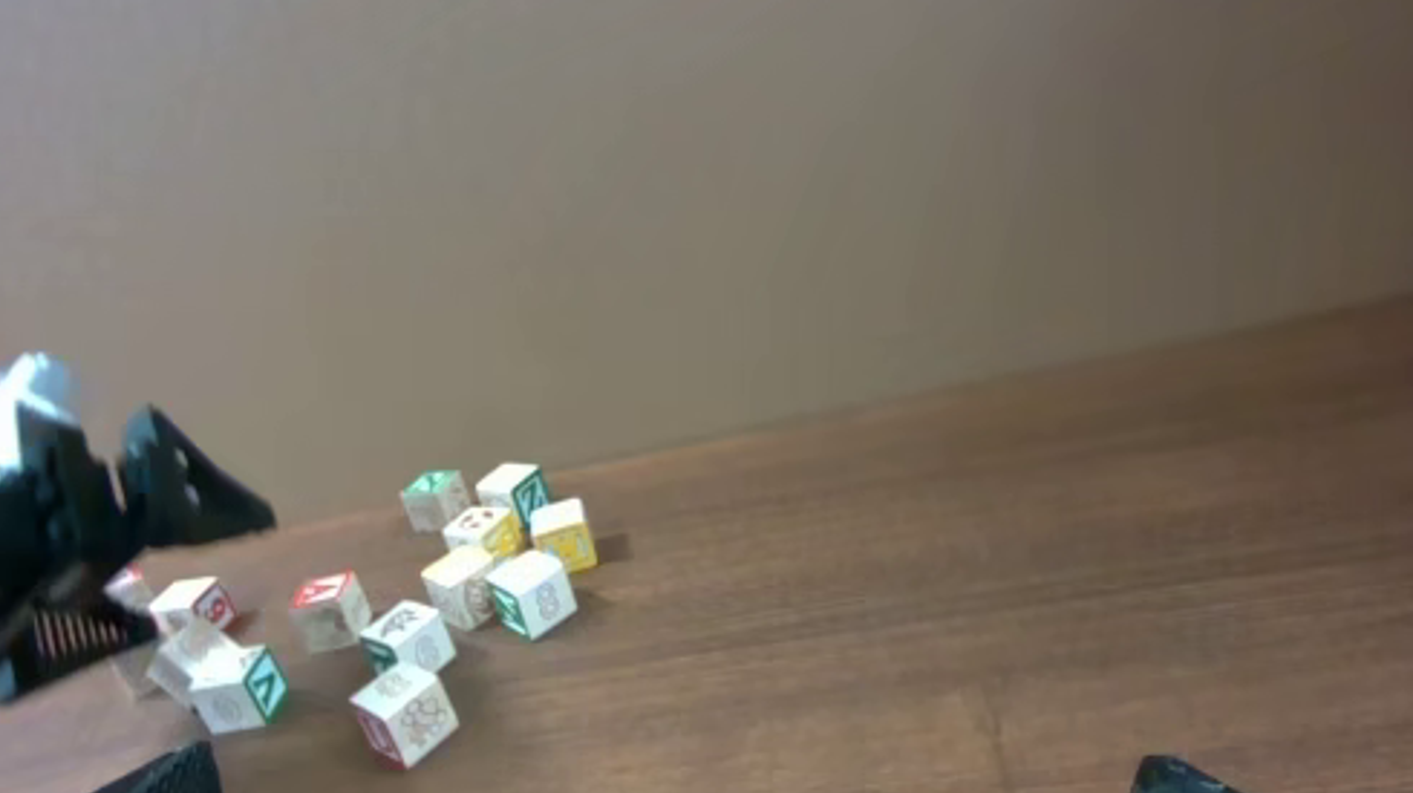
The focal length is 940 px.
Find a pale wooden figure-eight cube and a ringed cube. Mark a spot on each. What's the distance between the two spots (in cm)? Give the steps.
Pale wooden figure-eight cube: pixel (529, 583), depth ≈ 46.0 cm
Ringed cube: pixel (330, 612), depth ≈ 49.6 cm
Gap across the image ≈ 11.3 cm
Depth gap = 49.6 - 46.0 = 3.6 cm
Straight-line distance = √(gap across the image² + depth gap²) = √(11.3² + 3.6²) = 11.9 cm
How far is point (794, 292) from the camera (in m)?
0.595
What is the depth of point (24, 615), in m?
0.373
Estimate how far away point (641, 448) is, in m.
0.647
